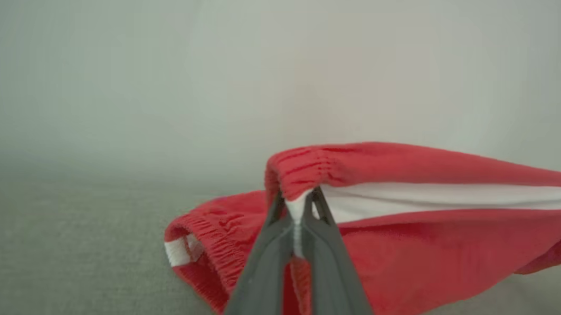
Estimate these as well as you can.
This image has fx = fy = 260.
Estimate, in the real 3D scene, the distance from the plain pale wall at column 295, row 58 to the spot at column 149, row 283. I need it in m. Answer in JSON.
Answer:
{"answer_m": 0.240}
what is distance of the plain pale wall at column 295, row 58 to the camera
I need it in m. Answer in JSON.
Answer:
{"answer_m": 0.279}
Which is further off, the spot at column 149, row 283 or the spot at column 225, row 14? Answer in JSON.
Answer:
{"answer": "spot at column 225, row 14"}
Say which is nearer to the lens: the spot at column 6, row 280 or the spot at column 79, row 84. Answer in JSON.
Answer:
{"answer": "spot at column 6, row 280"}
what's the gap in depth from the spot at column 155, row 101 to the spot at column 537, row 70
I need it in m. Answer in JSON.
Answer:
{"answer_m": 0.076}
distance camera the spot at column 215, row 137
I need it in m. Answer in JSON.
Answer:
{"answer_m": 0.318}
